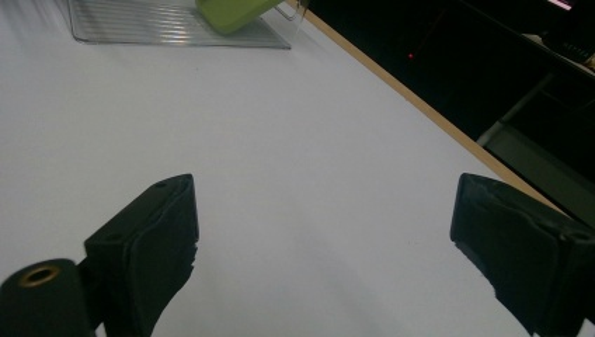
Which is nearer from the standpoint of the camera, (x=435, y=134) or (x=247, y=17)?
(x=247, y=17)

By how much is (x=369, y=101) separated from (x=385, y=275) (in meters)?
0.244

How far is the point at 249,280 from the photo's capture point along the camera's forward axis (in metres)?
0.172

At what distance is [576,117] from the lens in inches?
50.47

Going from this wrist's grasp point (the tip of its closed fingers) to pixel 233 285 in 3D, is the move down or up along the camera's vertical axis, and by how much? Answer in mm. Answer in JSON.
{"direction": "down", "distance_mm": 58}

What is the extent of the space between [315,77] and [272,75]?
6.1 cm

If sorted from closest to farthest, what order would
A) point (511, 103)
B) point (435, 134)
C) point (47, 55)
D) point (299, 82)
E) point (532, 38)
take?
point (47, 55)
point (299, 82)
point (435, 134)
point (532, 38)
point (511, 103)

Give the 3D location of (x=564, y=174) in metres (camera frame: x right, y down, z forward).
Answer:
(1.169, 0.028, 1.320)

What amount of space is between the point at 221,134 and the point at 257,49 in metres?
0.178

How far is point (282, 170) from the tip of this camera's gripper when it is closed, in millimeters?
133

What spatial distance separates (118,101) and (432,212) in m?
0.279

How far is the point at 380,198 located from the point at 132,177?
19.2cm

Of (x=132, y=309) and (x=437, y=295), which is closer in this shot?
(x=132, y=309)

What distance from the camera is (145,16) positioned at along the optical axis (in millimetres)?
332

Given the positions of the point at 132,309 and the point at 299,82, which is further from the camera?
the point at 299,82

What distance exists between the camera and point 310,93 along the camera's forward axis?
351 millimetres

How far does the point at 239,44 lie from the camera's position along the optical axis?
1.198 feet

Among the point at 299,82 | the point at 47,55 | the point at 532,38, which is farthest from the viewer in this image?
the point at 532,38

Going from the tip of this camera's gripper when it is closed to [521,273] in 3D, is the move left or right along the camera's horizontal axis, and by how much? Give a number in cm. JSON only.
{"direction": "right", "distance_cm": 4.2}

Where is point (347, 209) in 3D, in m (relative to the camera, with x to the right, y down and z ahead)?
(0.040, 0.033, 0.240)

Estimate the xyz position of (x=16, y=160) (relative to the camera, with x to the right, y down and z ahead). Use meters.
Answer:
(-0.159, -0.004, 0.172)

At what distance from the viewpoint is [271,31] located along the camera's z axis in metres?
0.422

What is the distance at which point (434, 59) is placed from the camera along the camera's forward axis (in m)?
1.643

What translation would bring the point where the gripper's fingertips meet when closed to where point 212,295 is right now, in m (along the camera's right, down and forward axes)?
(-0.053, 0.060, 0.047)

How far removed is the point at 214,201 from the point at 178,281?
4.87 inches

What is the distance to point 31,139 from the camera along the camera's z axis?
0.604 feet

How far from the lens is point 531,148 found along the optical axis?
1.378 metres
